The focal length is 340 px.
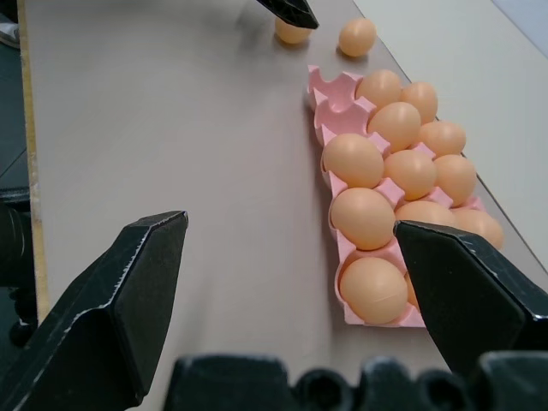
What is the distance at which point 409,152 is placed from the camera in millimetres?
261

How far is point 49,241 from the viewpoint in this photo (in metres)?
0.19

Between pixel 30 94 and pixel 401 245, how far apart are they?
265 mm

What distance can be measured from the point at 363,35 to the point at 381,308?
30.3 centimetres

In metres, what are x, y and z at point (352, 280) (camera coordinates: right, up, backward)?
(0.048, -0.045, -0.202)

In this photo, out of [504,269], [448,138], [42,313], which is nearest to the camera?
[504,269]

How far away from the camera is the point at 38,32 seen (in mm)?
267

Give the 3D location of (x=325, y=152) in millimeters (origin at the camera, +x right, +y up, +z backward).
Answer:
(39, 38, -247)

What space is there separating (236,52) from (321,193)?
0.17 m

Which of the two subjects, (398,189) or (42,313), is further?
(398,189)

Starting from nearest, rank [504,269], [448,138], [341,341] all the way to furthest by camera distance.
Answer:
[504,269]
[341,341]
[448,138]

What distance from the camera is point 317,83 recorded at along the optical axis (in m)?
0.32

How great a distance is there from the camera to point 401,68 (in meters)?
0.42

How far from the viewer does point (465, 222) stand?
0.25 meters

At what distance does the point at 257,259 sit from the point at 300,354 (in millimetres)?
63

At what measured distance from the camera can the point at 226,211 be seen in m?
0.23

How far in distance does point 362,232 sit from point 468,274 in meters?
0.14

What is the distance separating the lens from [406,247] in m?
0.10

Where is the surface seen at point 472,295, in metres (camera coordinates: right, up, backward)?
(0.041, -0.019, -0.069)

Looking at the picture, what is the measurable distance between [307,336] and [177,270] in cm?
13.5

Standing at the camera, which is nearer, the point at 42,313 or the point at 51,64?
the point at 42,313

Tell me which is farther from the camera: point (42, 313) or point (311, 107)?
point (311, 107)

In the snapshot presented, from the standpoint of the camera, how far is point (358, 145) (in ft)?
0.79
